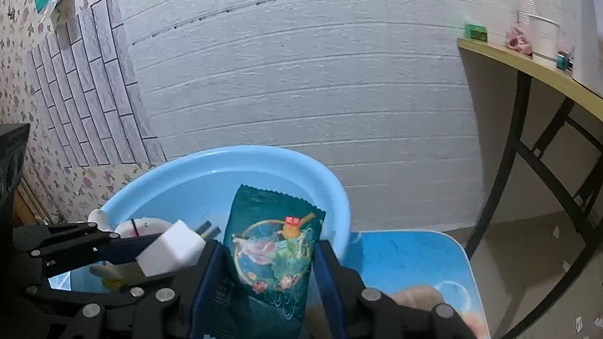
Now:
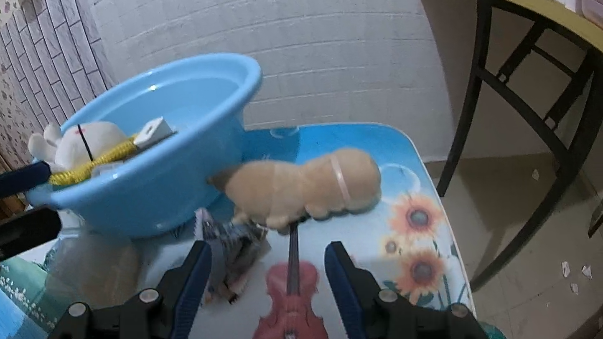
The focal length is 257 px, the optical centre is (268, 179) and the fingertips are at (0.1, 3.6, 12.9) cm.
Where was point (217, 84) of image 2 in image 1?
[284, 184]
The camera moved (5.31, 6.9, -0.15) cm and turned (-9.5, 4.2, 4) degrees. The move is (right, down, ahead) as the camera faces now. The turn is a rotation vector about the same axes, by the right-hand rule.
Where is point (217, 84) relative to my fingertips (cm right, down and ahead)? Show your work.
Same point in image 1: (284, 184)
Lens distortion: too large to triangulate
Depth ≈ 27.6 cm
Right of the camera ≈ -5.9 cm
Down from the camera ≈ -10.9 cm
Offset = (right, down, depth) - fingertips = (-5.9, -10.9, 27.6) - (0.1, 3.6, 12.9) = (-6.0, -14.5, 14.7) cm
If I closed now, would that point be between the fingertips? no
